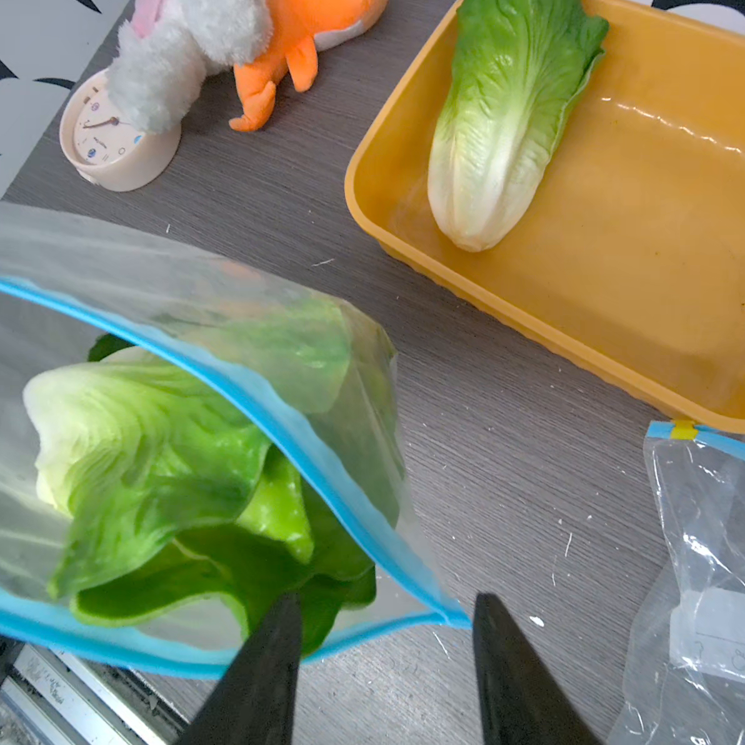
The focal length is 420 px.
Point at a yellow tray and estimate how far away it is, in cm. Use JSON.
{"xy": [705, 249], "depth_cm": 32.7}
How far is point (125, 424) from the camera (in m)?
0.12
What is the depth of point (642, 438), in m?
0.32
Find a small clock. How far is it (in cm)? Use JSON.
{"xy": [117, 155], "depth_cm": 44.6}
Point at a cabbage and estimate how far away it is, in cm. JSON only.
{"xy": [526, 55], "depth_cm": 28.2}
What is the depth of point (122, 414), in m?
0.12
